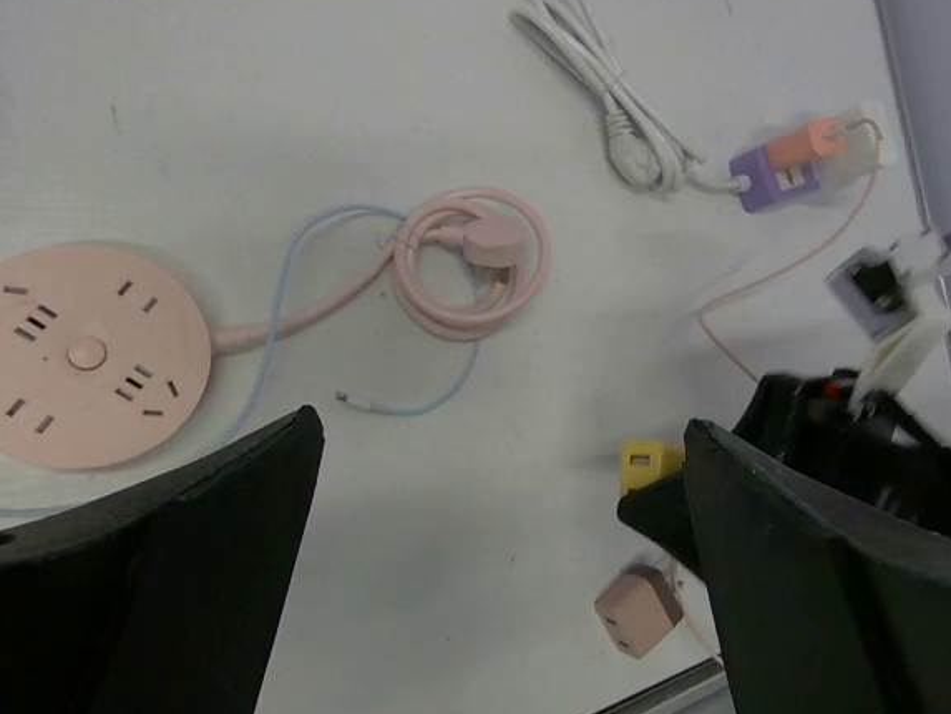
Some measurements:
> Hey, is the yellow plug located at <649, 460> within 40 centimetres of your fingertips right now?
Yes
